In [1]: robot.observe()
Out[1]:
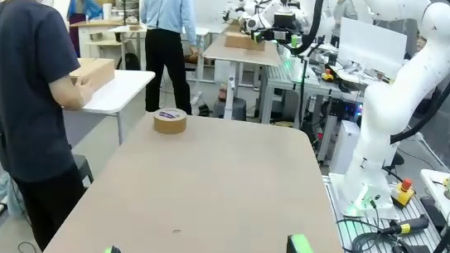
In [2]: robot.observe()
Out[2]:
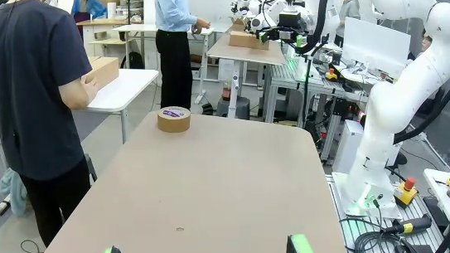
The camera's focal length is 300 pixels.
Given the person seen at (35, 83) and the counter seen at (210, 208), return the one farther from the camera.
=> person
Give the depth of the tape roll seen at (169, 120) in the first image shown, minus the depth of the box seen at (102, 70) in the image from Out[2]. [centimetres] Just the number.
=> -38.2
